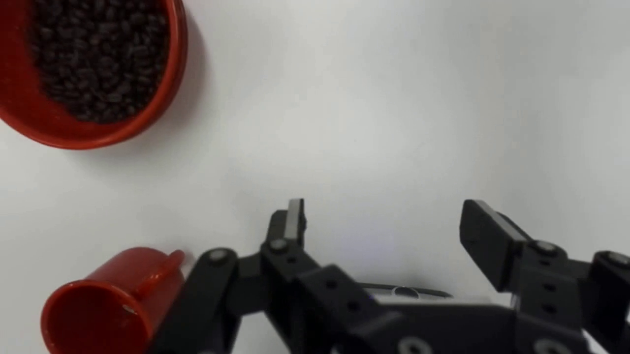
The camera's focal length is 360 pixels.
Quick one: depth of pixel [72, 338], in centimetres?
Looks like 31.3 centimetres.
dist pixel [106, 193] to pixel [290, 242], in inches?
roughly 11.8 inches
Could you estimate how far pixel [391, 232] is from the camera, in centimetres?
Maybe 33.9 centimetres.
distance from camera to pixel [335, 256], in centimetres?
34.8 centimetres from the camera.
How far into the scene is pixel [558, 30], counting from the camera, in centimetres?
Looks like 29.1 centimetres.
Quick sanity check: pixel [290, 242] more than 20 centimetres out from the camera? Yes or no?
no
